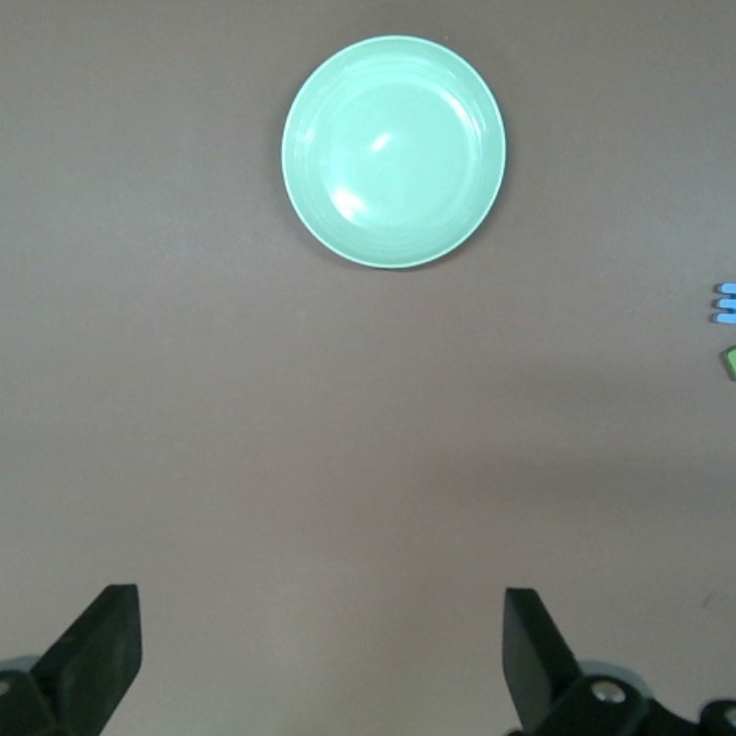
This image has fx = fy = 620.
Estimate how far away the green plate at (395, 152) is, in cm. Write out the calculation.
Real size ≈ 20.1 cm
Opposite edges: (393, 35), (393, 268)
Size in the image = 268 - 35 = 233 px
Depth = focal length × real size / size in the image = 620 × 20.1 / 233 = 53.5 cm
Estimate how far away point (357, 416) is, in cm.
61.3
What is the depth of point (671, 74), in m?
0.547
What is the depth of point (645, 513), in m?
0.610
